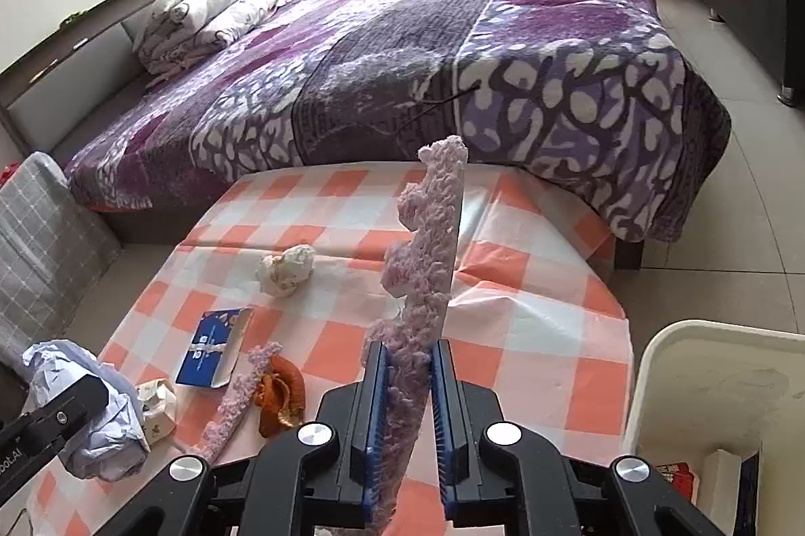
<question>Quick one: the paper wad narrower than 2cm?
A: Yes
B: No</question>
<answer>B</answer>
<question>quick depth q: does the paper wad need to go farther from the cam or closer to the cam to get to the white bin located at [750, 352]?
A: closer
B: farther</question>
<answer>A</answer>
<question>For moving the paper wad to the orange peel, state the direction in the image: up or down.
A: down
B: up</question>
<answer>A</answer>
